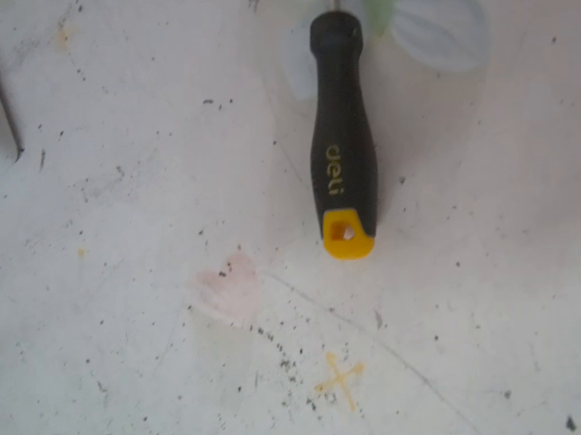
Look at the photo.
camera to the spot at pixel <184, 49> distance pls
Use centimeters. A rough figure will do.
Looks like 20 cm.

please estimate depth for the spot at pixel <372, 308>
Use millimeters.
It's roughly 162 mm from the lens.

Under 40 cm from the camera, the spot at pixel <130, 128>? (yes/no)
Yes.

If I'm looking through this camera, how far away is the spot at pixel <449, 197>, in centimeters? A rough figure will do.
The depth is 15 cm.

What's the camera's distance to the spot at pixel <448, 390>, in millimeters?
It's roughly 148 mm from the lens.

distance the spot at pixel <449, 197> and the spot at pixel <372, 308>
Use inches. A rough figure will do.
I'd say 2 in.

